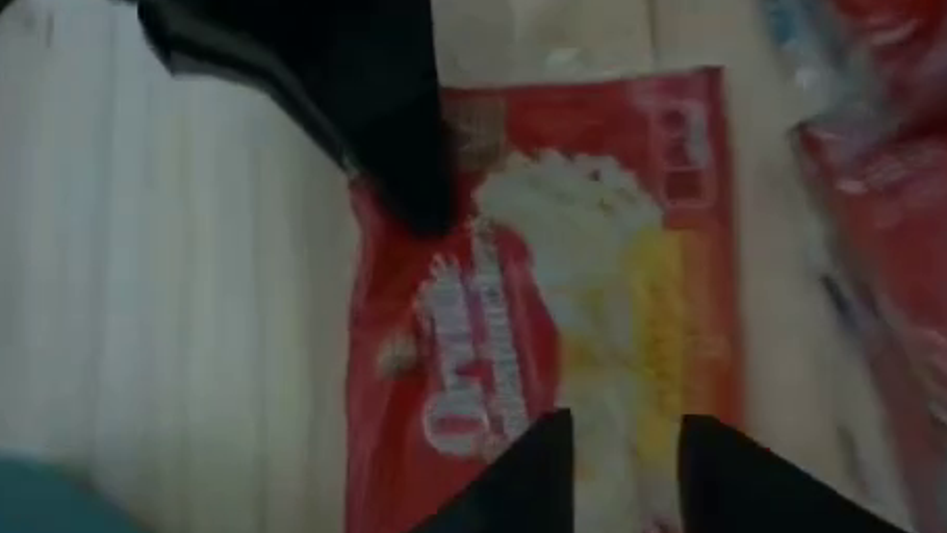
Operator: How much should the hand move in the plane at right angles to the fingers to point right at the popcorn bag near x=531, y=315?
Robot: Left: 2.1 centimeters, up: 0.2 centimeters.
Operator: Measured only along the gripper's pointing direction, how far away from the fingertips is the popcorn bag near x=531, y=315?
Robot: About 6.1 centimeters.
